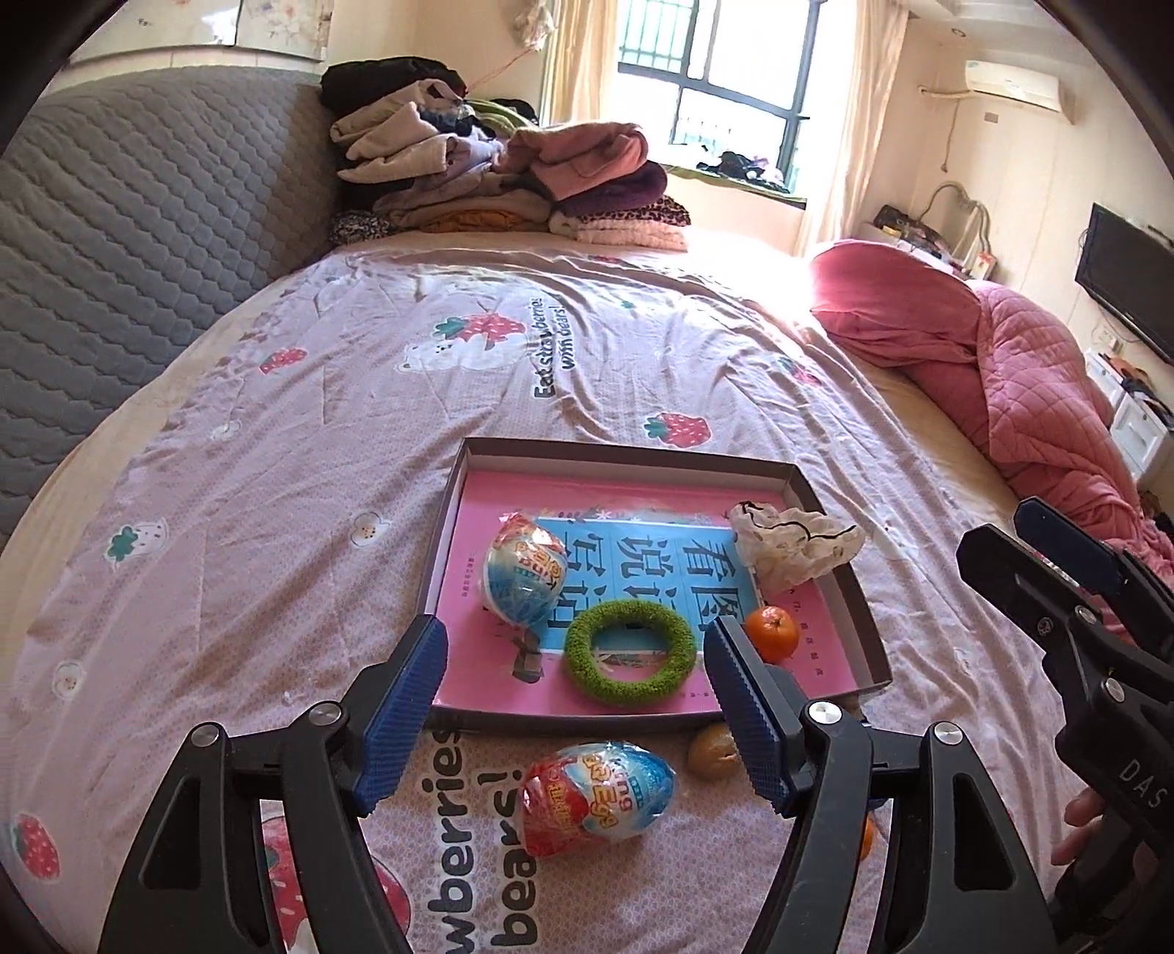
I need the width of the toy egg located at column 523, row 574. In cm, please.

4.7 centimeters

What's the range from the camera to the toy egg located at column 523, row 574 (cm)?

24.7 centimeters

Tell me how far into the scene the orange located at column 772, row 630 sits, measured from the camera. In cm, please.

25.5 centimeters

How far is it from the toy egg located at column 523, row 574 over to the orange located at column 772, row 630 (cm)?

15.6 centimeters

